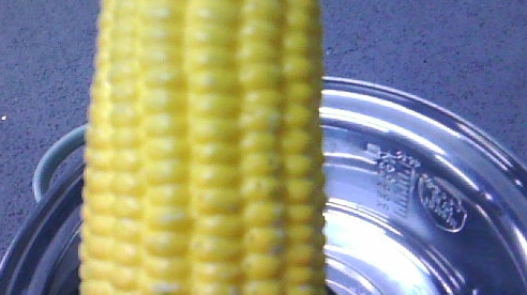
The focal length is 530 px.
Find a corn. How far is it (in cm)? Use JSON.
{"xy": [202, 289], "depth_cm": 8.1}
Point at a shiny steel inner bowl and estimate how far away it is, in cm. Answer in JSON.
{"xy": [431, 211], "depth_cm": 25.7}
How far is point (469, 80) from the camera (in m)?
0.423
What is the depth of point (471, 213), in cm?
23.1
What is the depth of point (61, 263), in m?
0.259
